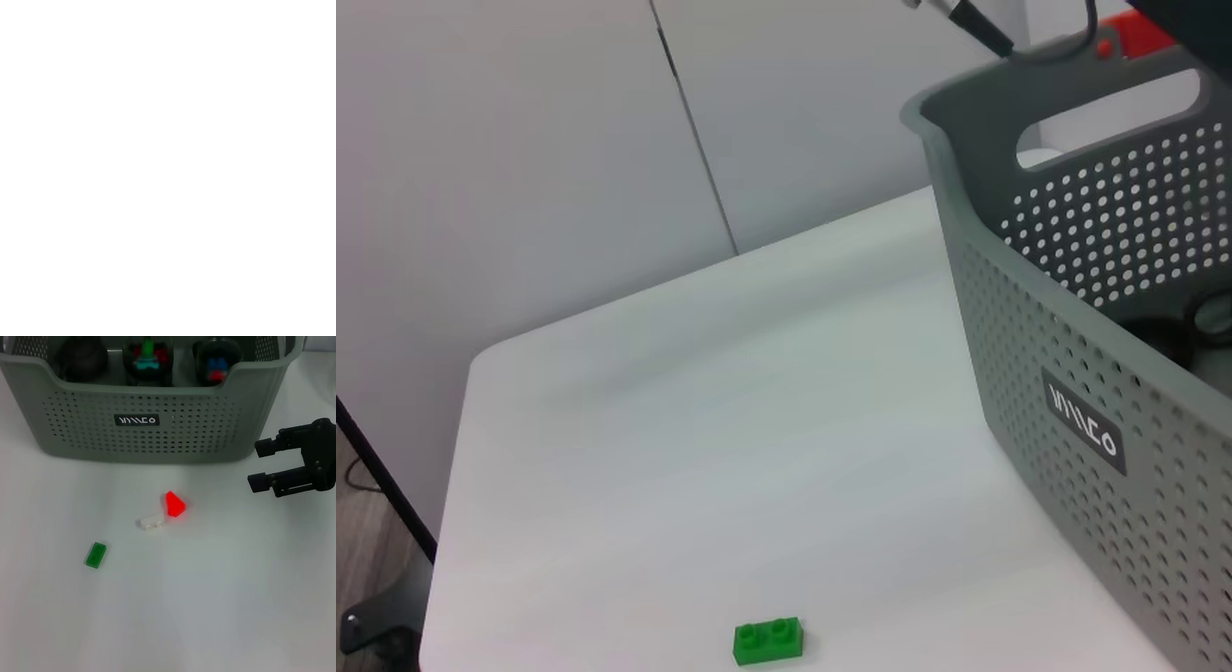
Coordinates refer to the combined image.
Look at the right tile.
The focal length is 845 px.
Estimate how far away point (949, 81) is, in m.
0.429
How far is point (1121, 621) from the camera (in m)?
0.364
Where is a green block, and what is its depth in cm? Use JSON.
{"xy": [768, 640], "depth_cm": 39.7}
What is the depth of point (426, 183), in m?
0.740
